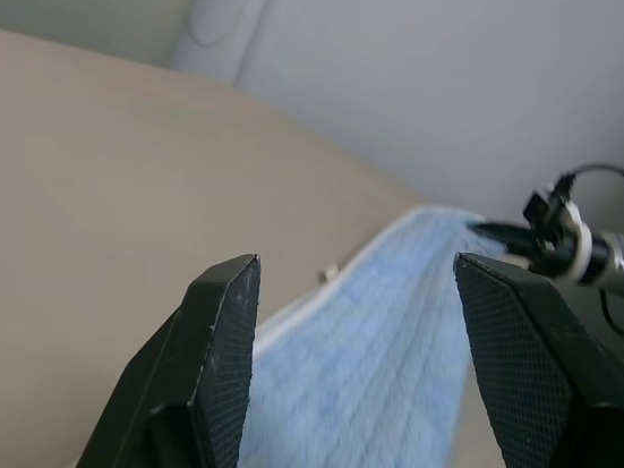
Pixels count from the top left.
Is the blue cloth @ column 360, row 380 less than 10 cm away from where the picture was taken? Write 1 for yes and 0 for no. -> 0
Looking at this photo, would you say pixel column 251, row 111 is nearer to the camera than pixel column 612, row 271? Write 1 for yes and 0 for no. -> 0
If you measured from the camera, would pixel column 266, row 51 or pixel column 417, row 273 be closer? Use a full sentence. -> In the comparison between pixel column 266, row 51 and pixel column 417, row 273, the closer to the camera is pixel column 417, row 273.
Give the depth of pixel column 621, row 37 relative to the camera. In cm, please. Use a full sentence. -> In this image, the depth of pixel column 621, row 37 is roughly 79.8 cm.
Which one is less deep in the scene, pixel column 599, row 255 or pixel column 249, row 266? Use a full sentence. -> Pixel column 599, row 255 and pixel column 249, row 266 differ in depth, and the closer of them is pixel column 249, row 266.
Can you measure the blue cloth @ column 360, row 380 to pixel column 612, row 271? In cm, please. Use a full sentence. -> Between the blue cloth @ column 360, row 380 and pixel column 612, row 271, the distance is 31.8 cm.
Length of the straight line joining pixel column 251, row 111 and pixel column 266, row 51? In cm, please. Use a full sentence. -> As the crow flies, pixel column 251, row 111 to pixel column 266, row 51 is 33.2 cm.
